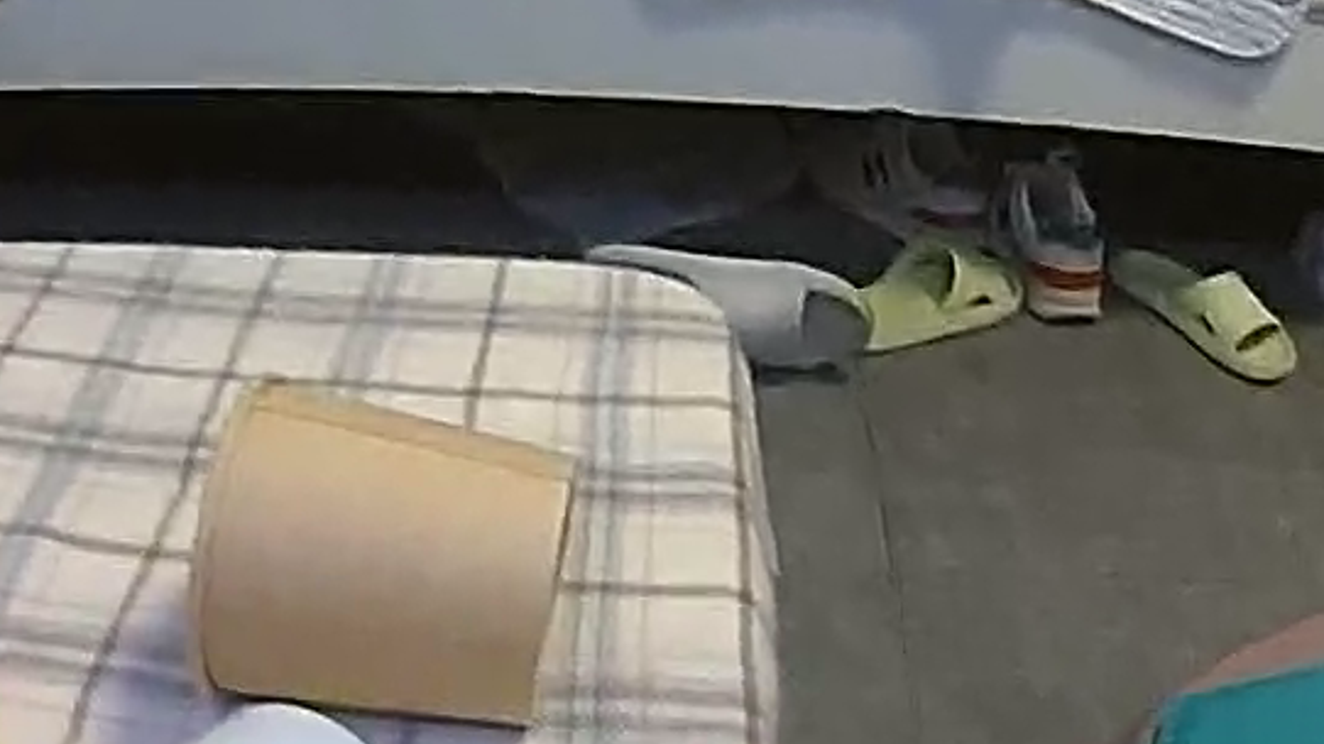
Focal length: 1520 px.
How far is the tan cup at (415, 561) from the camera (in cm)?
37.2
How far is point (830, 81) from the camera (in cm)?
136.6
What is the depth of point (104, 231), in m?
1.686
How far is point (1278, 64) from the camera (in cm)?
130.0
